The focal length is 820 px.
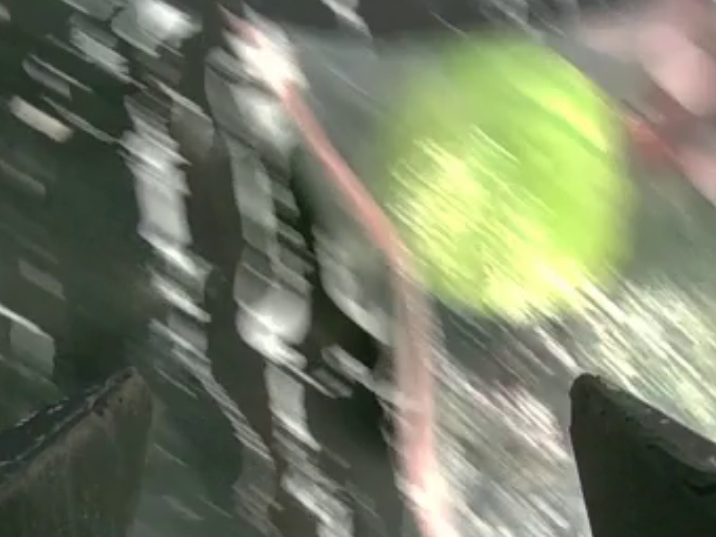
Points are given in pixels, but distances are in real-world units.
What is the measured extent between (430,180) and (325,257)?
0.183 ft

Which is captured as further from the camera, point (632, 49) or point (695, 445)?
point (632, 49)

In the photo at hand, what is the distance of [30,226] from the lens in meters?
0.24

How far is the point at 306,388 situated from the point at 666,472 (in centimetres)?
20.0

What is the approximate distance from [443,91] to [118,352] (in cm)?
13.6

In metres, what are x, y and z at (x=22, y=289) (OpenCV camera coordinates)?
(-0.096, 0.006, 0.236)

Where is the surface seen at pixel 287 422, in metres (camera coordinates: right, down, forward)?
(-0.025, 0.054, 0.288)

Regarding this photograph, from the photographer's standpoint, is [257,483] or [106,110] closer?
[106,110]

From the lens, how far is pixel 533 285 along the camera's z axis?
0.28 metres

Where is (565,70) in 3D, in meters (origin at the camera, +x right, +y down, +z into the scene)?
(0.072, -0.068, 0.283)

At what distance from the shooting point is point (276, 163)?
294 mm

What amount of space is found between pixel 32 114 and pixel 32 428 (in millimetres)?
154

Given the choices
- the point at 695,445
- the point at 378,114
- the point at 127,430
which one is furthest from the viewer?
the point at 378,114

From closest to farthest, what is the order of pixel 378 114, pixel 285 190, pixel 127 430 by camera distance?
1. pixel 127 430
2. pixel 378 114
3. pixel 285 190

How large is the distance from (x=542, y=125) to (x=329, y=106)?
0.237ft

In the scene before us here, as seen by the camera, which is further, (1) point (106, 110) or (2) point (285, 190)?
(2) point (285, 190)

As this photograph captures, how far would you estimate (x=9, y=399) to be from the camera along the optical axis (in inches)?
9.10

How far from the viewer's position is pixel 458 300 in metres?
0.27

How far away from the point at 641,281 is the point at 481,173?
77 mm

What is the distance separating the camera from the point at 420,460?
0.871 feet

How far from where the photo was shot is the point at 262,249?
288 millimetres

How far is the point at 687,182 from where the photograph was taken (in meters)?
0.30

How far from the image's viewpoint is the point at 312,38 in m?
0.31
